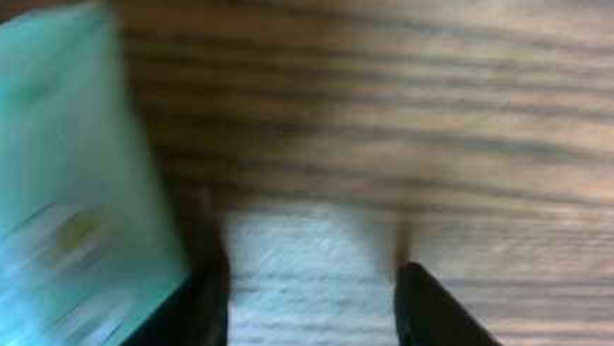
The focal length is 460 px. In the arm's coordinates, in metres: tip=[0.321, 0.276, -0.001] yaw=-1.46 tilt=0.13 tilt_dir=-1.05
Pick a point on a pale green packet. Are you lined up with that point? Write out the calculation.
Pale green packet: at (30, 261)
Spot straight below the gripper: (321, 270)
Error right in the picture: about -0.051 m
Error up in the picture: about 0.016 m
Picture right, in the arm's axes = (cos(yaw), sin(yaw)) = (cos(-1.46), sin(-1.46)) = (0.111, -0.994)
Picture up, in the arm's axes = (-sin(yaw), cos(yaw)) = (0.994, 0.111)
Move = error right * picture right + error up * picture up = -0.051 * (0.111, -0.994) + 0.016 * (0.994, 0.111) = (0.010, 0.052) m
Target = tip + move = (0.321, 0.276) + (0.010, 0.052) = (0.331, 0.328) m
Distance to move = sqrt(0.010^2 + 0.052^2) = 0.053 m
Lined up (within 0.02 m)? 0.053 >= 0.02, so no
